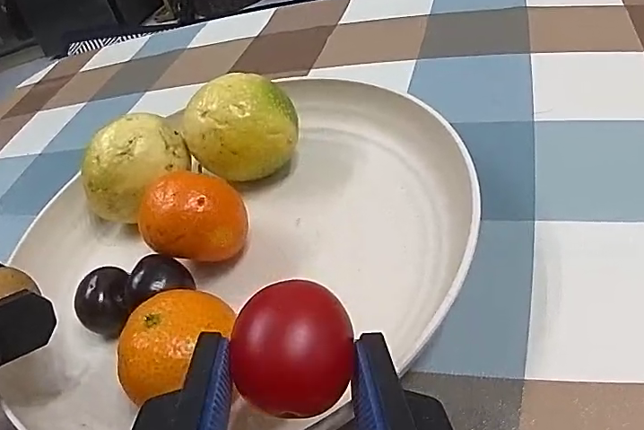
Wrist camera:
Q: Which way, closer to the camera or farther from it, must the round cream plate at pixel (370, 215) be carried to arrive at the red tomato at pixel (291, 344)?
A: Closer
Q: Would the red tomato at pixel (291, 344) be too wide to fit between fingers spread 3 inches apart?
A: No
Q: If the red tomato at pixel (291, 344) is your reference, is the round cream plate at pixel (370, 215) up or down in this image?
A: Up
